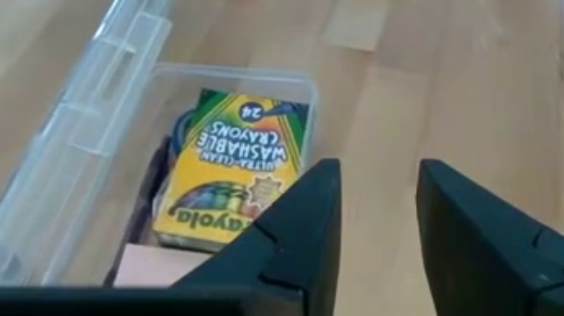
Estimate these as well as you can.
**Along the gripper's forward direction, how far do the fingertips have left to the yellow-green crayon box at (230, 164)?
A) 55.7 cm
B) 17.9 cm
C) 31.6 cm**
B) 17.9 cm

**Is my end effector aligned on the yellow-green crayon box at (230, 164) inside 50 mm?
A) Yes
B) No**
B) No

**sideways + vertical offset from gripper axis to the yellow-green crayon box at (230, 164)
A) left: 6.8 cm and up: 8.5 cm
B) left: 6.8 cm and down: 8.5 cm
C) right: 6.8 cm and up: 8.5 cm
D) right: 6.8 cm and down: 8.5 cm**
B) left: 6.8 cm and down: 8.5 cm

